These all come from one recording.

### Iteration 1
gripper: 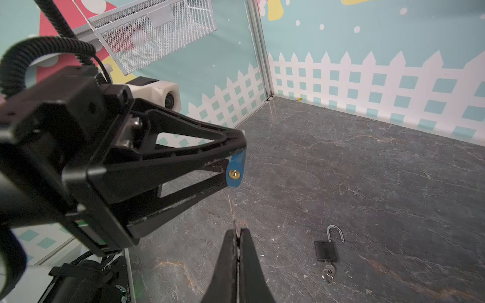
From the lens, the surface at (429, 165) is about 35.1 centimeters away.
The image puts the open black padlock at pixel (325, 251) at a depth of 29.7 centimeters.

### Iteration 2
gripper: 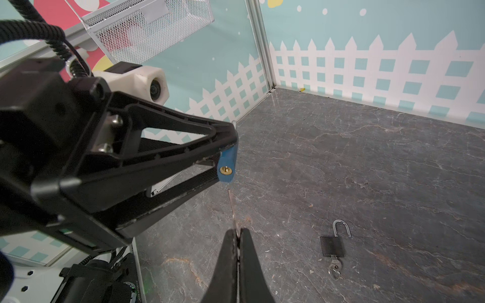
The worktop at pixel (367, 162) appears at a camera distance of 37.7 centimeters.
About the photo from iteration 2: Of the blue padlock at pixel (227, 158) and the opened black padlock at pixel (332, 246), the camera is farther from the opened black padlock.
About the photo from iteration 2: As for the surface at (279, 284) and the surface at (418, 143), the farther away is the surface at (418, 143).
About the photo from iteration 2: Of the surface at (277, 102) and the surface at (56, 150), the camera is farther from the surface at (277, 102).
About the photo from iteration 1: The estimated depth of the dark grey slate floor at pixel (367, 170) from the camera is 38.4 centimeters.
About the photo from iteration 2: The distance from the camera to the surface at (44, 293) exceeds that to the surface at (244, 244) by 17.3 centimeters.
